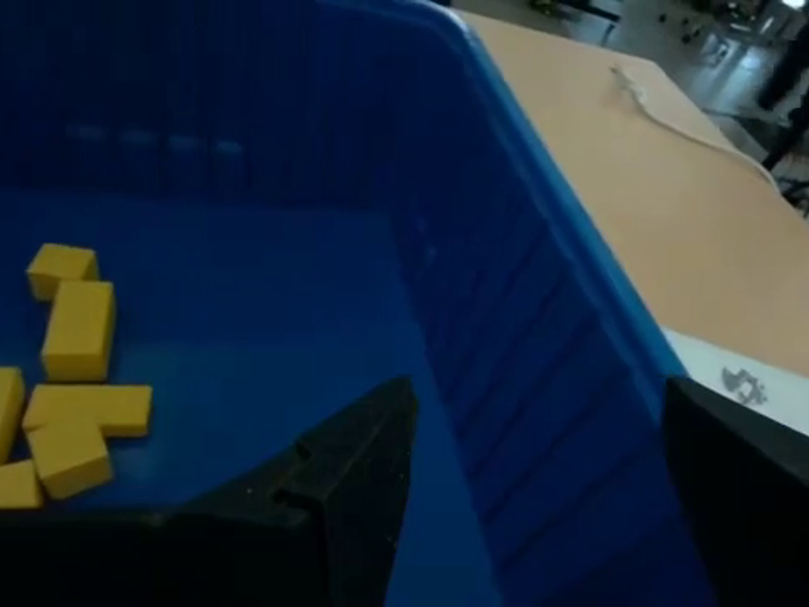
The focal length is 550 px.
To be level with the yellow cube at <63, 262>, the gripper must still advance 0.258 m.
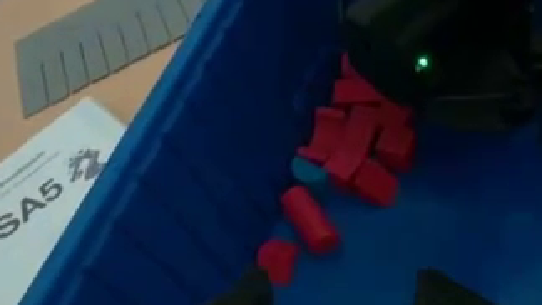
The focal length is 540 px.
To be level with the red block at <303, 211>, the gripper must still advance 0.357 m.
